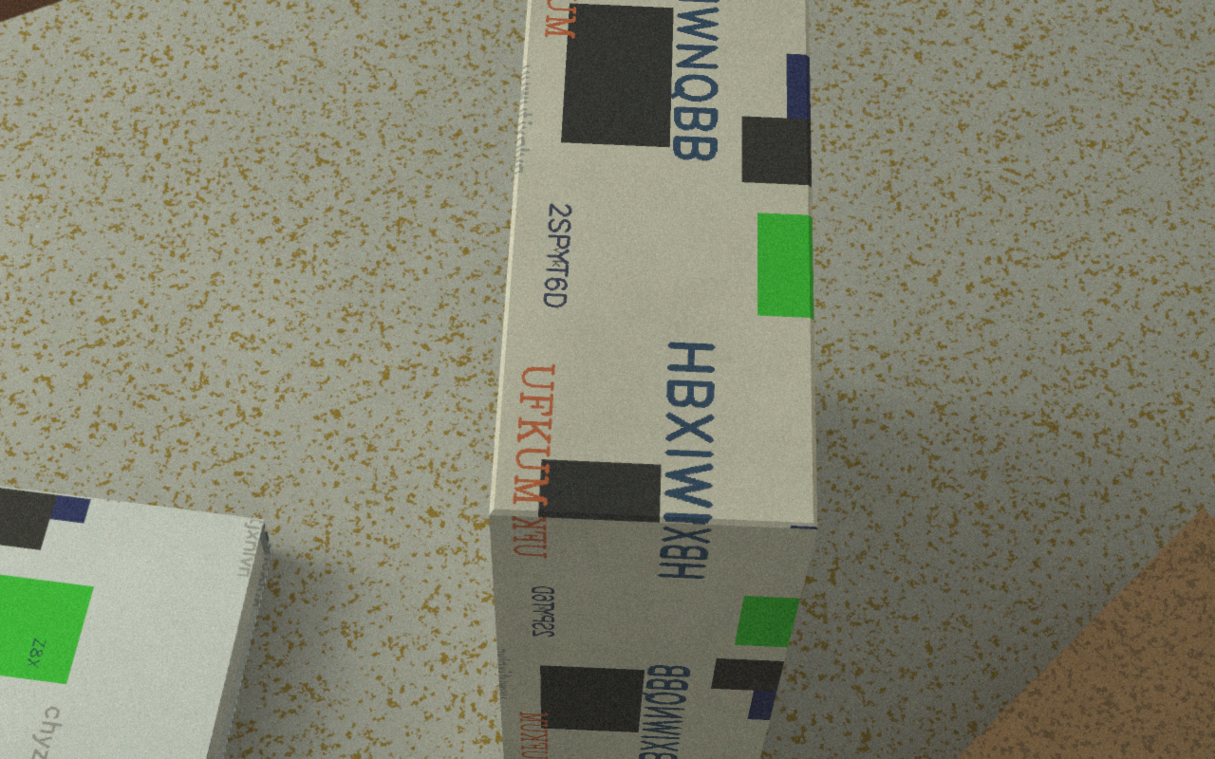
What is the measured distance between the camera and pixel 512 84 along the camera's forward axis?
0.766m

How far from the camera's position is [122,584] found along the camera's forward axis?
0.632 metres

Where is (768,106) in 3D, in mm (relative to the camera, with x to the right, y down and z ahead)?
(31, -52, 391)

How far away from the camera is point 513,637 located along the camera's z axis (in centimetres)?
39.0

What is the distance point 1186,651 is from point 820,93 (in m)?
0.272

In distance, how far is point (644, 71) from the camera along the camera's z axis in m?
0.395

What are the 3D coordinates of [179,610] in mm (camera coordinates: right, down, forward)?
(-132, 71, 628)

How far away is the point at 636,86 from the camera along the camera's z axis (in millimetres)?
393

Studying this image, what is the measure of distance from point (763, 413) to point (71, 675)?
33.3 cm

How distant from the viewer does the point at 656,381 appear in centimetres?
35.9

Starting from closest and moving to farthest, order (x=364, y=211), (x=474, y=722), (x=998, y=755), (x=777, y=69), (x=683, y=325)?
(x=683, y=325) < (x=777, y=69) < (x=998, y=755) < (x=474, y=722) < (x=364, y=211)

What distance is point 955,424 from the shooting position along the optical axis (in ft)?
2.282

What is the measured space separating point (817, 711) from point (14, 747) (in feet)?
0.805

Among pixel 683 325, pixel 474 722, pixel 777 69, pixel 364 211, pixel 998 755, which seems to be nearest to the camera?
pixel 683 325

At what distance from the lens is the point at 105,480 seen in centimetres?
67.7

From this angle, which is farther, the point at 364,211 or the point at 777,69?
the point at 364,211

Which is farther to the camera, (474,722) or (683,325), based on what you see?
(474,722)

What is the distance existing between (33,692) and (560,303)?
316 millimetres

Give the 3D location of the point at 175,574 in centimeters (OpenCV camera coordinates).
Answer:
(-13.5, 6.1, 63.4)

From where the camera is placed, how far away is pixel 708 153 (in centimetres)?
38.5

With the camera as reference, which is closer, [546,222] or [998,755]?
[546,222]

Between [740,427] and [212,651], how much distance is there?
1.025ft

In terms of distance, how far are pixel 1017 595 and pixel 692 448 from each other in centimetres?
33.8
